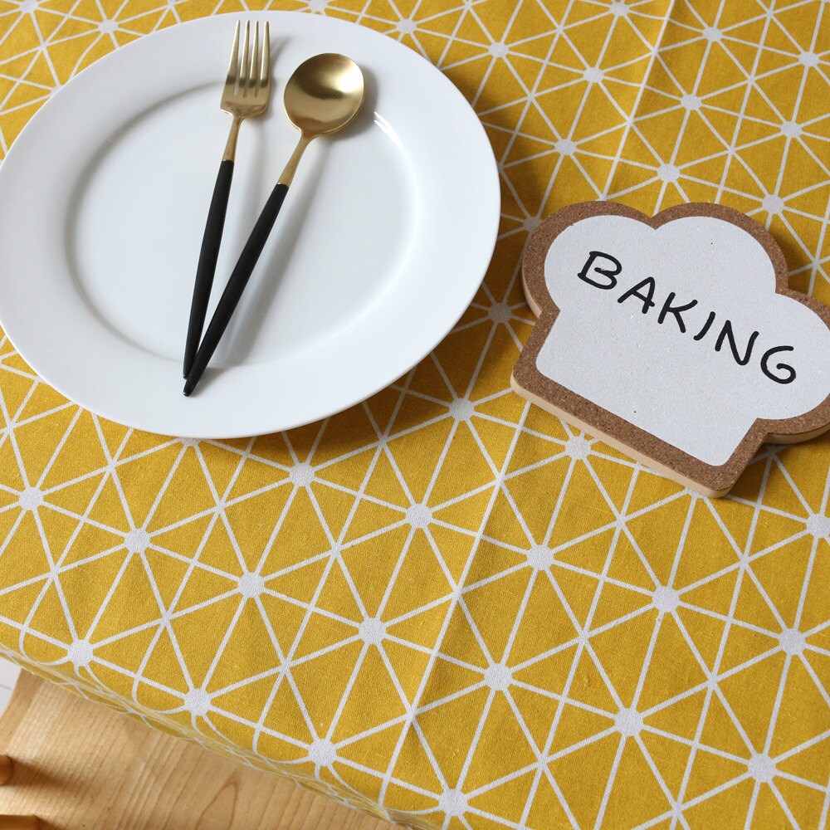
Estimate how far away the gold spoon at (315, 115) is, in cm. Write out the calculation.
Opposite edges: (364, 80), (184, 390)
Physical size parallel to the image plane ~ 29.1 cm
Apparent size = sqrt((364 - 184)**2 + (390 - 80)**2) = 358 px
Focal length ~ 740 px
Distance = focal length * physical size / apparent size = 740 * 29.1 / 358 = 60.2 cm
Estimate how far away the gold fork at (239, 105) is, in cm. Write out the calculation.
Opposite edges: (239, 22), (186, 380)
Physical size parallel to the image plane ~ 29.8 cm
Apparent size = sqrt((239 - 186)**2 + (380 - 22)**2) = 362 px
Distance = focal length * physical size / apparent size = 740 * 29.8 / 362 = 60.9 cm
